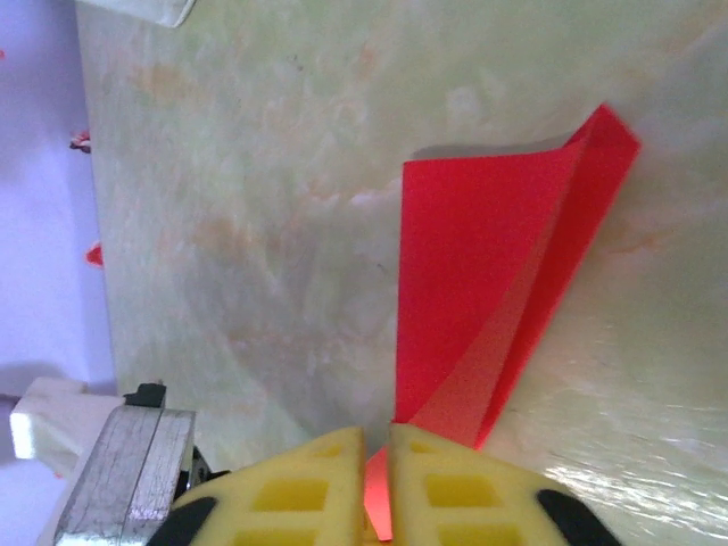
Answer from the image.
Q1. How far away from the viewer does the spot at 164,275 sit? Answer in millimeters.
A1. It's roughly 403 mm from the lens.

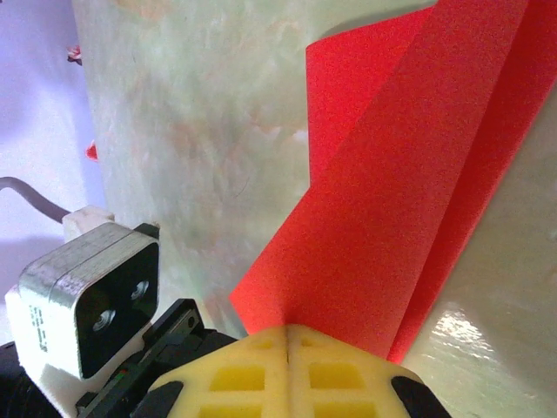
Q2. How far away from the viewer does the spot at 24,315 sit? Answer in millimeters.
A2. It's roughly 109 mm from the lens.

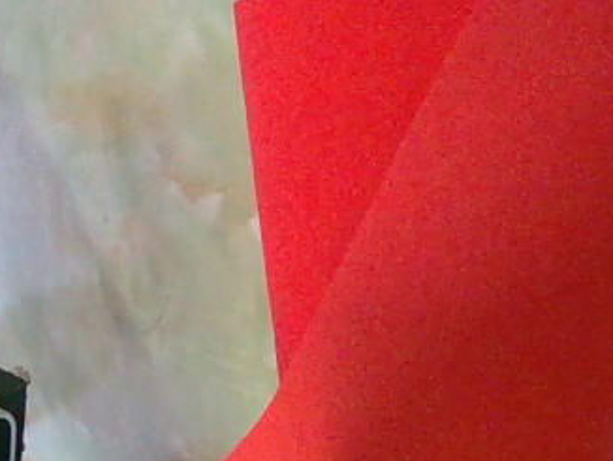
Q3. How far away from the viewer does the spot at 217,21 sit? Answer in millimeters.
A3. It's roughly 117 mm from the lens.

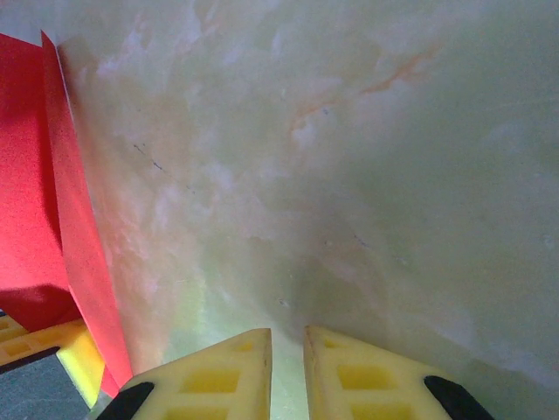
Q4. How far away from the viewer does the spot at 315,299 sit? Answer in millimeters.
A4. It's roughly 88 mm from the lens.

